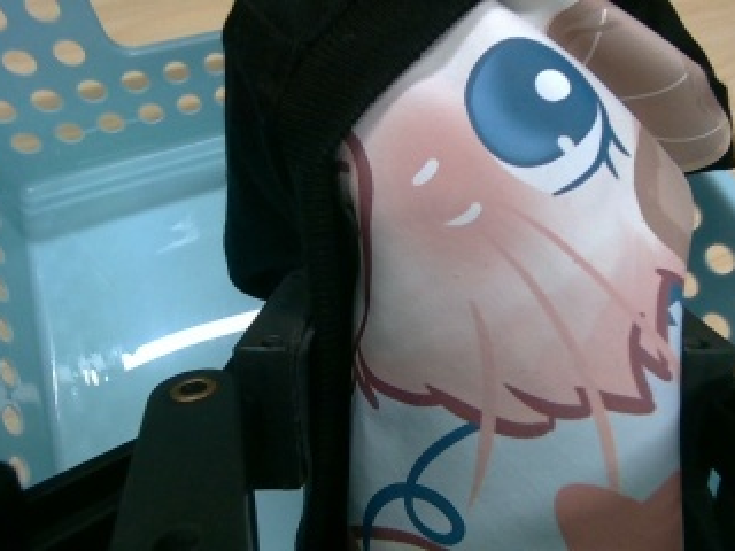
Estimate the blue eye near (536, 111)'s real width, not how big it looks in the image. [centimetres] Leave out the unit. 2.0
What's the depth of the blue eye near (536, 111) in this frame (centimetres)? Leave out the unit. 6.2
